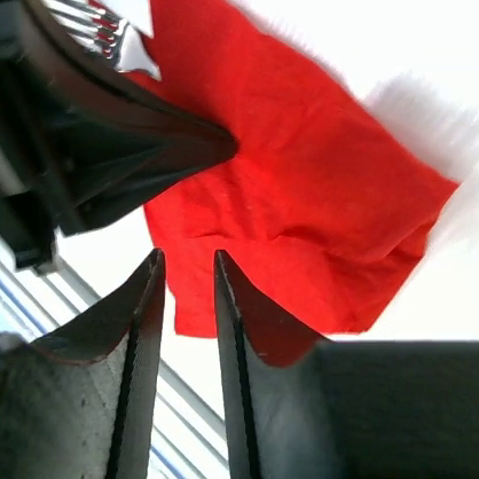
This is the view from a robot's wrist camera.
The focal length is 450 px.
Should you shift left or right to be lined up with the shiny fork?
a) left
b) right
a)
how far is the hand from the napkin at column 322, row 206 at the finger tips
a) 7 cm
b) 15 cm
a)
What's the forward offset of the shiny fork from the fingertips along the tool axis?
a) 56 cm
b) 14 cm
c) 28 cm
b)
